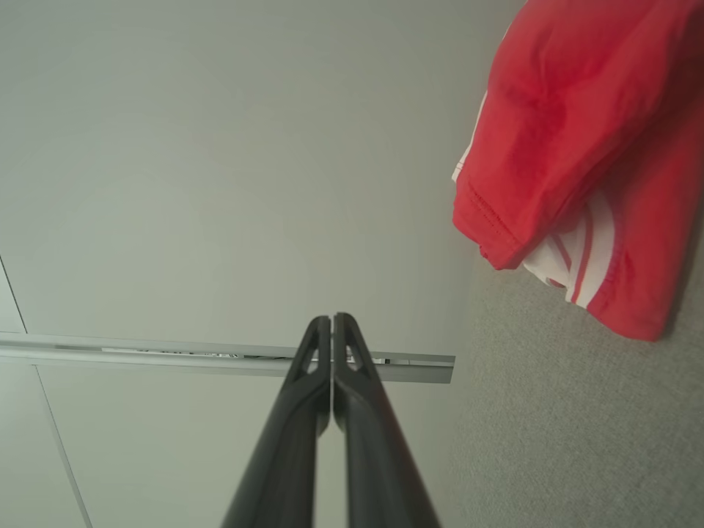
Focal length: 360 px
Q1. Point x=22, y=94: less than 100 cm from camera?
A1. Yes.

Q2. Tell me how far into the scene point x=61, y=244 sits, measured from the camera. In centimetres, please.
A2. ~70.5 cm.

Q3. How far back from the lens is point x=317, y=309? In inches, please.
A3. ~30.2 in.

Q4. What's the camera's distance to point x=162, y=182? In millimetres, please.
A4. ~686 mm.

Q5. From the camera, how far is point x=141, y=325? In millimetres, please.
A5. ~762 mm.

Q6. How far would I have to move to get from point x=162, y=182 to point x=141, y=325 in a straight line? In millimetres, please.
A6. ~318 mm.

